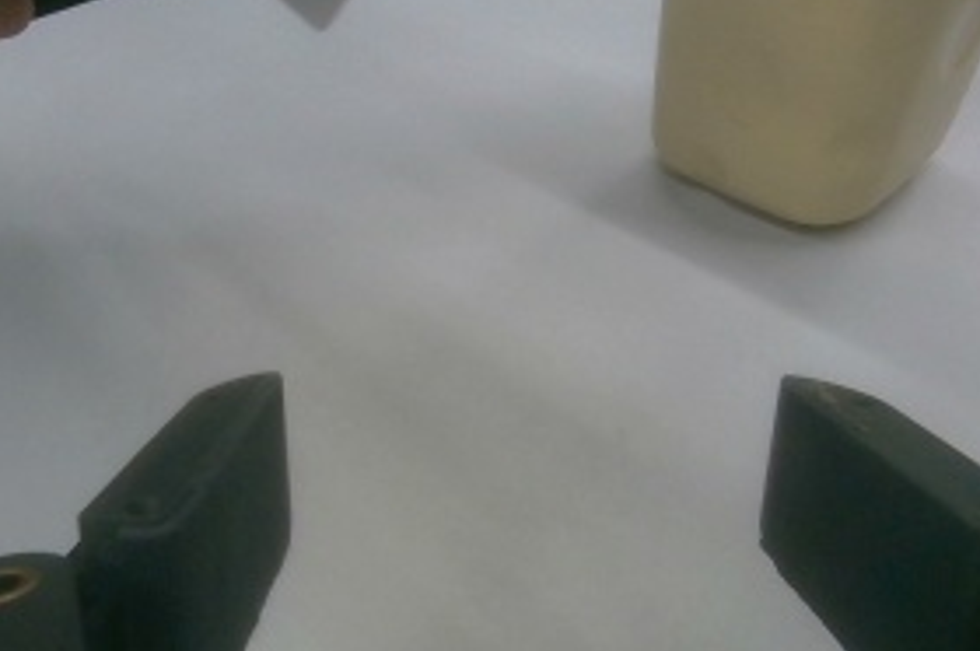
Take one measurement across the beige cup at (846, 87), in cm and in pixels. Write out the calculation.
Physical size ≈ 9.4 cm
Edge pixels: (659, 87), (967, 87)
Size in the image = 967 - 659 = 308 px
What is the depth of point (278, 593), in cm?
18.1
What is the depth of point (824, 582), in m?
0.090
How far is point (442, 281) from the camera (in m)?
0.253
